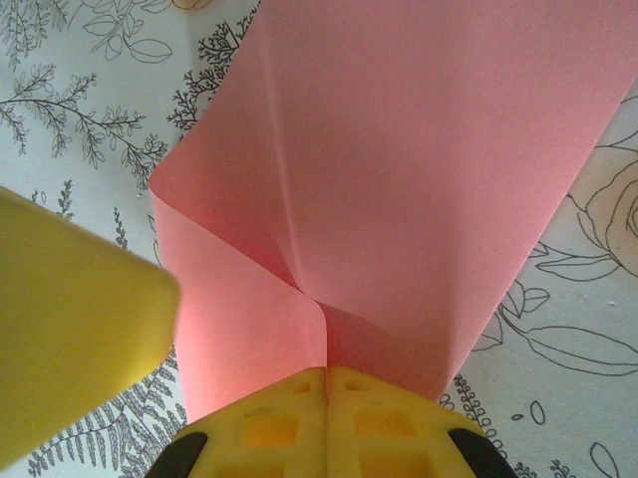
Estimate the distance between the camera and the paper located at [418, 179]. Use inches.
3.6
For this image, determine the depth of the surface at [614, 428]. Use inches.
2.9
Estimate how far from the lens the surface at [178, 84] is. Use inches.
4.9
